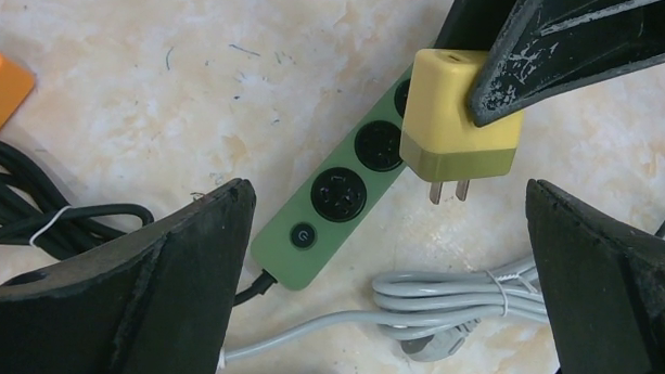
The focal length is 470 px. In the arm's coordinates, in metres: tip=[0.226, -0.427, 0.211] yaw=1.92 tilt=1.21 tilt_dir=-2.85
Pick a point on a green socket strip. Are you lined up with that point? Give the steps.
Green socket strip: pixel (339, 201)
Going straight down, the gripper lands at: (346, 249)
Offset right in the image ≈ -0.008 m
Offset up in the image ≈ 0.027 m
Image right, in the arm's axes = (cos(yaw), sin(yaw)) = (cos(1.92), sin(1.92)) = (-0.342, 0.940)
Image up, in the arm's axes = (-sin(yaw), cos(yaw)) = (-0.940, -0.342)
Move = offset right · image right + offset up · image up = -0.008 · (-0.342, 0.940) + 0.027 · (-0.940, -0.342) = (-0.023, -0.017) m
Goal = tip + move = (0.226, -0.427) + (-0.023, -0.017) = (0.203, -0.444) m
Length of the move = √((-0.023)² + (-0.017)²) = 0.029 m
Lined up (within 0.02 m)? 0.029 ≥ 0.02, so no
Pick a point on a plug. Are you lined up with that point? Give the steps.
Plug: pixel (454, 126)
Going straight down, the gripper lands at: (346, 249)
Offset right in the image ≈ 0.024 m
Offset up in the image ≈ 0.024 m
Image right, in the arm's axes = (cos(yaw), sin(yaw)) = (cos(1.92), sin(1.92)) = (-0.342, 0.940)
Image up, in the arm's axes = (-sin(yaw), cos(yaw)) = (-0.940, -0.342)
Move = offset right · image right + offset up · image up = 0.024 · (-0.342, 0.940) + 0.024 · (-0.940, -0.342) = (-0.031, 0.014) m
Goal = tip + move = (0.226, -0.427) + (-0.031, 0.014) = (0.195, -0.413) m
Length of the move = √((-0.031)² + 0.014²) = 0.034 m
Lined up (within 0.02 m)? 0.034 ≥ 0.02, so no
